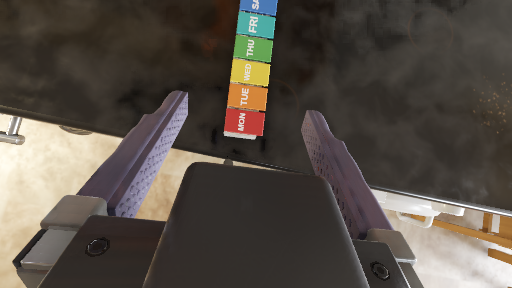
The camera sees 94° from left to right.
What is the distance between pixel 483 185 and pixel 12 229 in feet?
5.362

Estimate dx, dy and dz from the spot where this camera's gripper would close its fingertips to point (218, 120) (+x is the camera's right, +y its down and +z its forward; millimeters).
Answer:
(-41, -7, 136)

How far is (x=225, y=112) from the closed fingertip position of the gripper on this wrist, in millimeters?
142

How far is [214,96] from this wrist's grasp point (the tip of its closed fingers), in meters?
0.150

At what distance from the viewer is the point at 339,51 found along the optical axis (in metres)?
0.328

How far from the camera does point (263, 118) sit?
0.923 ft

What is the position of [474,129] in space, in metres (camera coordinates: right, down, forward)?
(0.309, -0.021, 0.339)

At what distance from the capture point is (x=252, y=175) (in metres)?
0.049

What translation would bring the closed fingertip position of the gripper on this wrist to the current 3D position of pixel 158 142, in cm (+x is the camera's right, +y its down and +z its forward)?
(-3.9, 2.2, -5.7)

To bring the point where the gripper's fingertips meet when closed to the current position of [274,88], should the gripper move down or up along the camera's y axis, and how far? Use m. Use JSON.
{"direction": "up", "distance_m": 0.050}

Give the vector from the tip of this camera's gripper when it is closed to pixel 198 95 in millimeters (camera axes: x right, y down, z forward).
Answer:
(-67, -39, 136)

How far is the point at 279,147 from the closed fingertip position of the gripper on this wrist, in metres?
0.148

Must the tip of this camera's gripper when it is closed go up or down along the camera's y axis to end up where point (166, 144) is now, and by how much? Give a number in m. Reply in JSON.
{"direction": "down", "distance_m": 0.023}

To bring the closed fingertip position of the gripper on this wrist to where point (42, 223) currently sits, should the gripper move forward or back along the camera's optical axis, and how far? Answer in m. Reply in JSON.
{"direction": "back", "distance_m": 0.102}

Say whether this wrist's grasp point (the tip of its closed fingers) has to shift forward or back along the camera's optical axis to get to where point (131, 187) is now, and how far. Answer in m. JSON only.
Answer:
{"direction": "back", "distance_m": 0.082}

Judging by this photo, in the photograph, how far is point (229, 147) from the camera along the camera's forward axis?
0.301 meters

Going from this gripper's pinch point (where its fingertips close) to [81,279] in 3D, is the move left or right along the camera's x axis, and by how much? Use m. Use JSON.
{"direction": "left", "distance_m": 0.029}

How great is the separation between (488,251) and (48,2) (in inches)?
77.86

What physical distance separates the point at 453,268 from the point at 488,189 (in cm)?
134.1

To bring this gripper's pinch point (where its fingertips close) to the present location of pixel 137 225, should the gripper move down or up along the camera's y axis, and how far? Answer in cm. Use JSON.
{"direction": "down", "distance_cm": 4.3}
